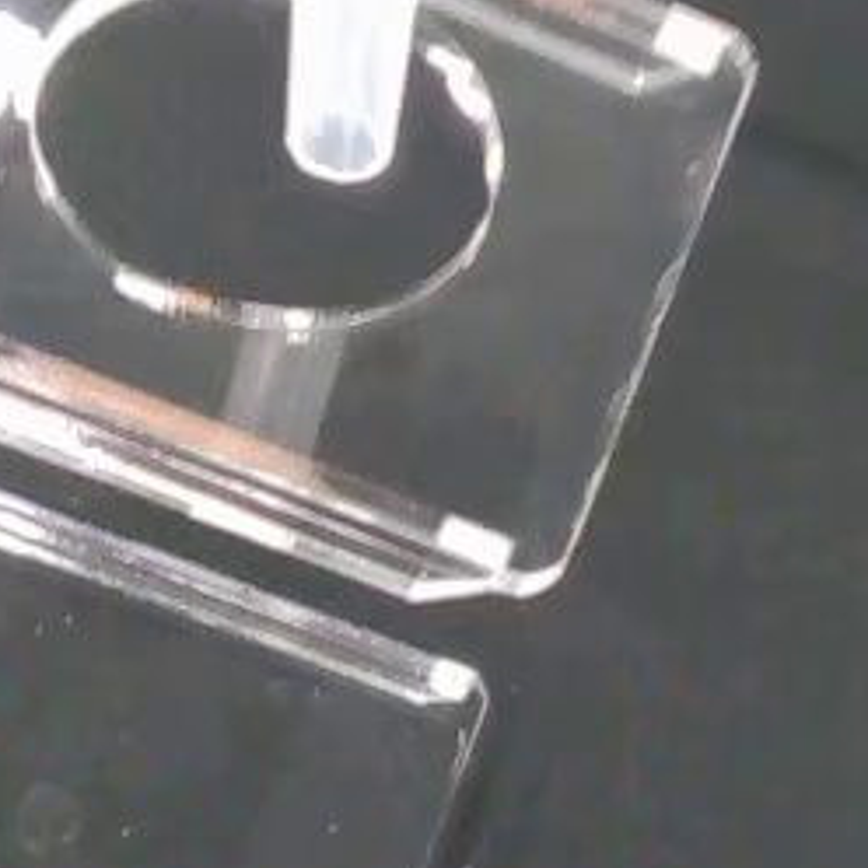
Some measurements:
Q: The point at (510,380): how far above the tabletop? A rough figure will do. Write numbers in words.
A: One hundred eighty-four millimetres.
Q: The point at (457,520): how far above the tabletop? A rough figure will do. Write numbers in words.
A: One hundred eighty-three millimetres.
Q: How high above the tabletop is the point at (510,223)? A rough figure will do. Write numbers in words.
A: One hundred eighty-four millimetres.
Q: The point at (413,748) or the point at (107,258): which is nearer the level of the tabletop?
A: The point at (413,748).
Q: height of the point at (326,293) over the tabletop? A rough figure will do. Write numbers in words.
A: One hundred eighty-four millimetres.
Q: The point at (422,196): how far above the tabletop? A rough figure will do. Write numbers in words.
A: One hundred eighty-four millimetres.
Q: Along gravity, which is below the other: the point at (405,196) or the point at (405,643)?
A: The point at (405,643).
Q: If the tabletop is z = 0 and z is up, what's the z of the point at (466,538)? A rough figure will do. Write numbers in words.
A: One hundred eighty-three millimetres.
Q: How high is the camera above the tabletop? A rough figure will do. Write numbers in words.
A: Three hundred fifty-seven millimetres.
